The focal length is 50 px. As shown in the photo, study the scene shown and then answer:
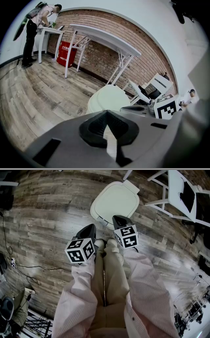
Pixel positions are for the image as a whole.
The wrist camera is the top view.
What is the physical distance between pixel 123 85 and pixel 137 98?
27.43 inches

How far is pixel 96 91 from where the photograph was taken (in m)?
0.827

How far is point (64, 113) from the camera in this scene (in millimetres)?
348

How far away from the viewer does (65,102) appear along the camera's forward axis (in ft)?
1.417

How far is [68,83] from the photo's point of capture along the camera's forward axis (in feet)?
2.146

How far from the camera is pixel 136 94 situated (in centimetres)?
127.5

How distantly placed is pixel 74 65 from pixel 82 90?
0.780m

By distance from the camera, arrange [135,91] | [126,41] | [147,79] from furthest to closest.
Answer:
[135,91] > [147,79] > [126,41]

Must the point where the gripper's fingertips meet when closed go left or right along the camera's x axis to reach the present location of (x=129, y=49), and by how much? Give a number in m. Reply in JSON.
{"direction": "right", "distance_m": 0.229}

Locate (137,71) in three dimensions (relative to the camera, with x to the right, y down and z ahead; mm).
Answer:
(714, -284, 975)

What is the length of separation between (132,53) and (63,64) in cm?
130.6

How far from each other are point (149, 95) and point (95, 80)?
1.399 meters

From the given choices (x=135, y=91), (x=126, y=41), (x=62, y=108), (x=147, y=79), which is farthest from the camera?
(x=135, y=91)

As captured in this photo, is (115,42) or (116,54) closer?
(115,42)

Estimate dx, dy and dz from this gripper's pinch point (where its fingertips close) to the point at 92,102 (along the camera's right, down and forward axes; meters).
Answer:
(-0.064, 0.021, 0.089)

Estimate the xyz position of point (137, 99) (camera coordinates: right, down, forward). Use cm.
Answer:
(37.3, 18.0, 51.1)

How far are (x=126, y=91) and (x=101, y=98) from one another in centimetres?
118.5

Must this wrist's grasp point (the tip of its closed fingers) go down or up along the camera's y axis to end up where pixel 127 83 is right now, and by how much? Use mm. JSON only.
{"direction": "up", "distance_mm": 68}

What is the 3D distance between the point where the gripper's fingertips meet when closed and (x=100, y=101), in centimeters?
9.9

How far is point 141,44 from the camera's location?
689 millimetres

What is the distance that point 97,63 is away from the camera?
993 mm

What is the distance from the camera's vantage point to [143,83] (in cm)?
108.4

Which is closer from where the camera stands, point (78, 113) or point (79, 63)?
point (78, 113)

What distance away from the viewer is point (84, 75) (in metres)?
1.021

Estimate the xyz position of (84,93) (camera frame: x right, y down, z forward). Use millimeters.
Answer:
(-296, 125, 677)

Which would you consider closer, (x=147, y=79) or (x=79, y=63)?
(x=79, y=63)

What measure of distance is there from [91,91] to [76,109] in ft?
1.237
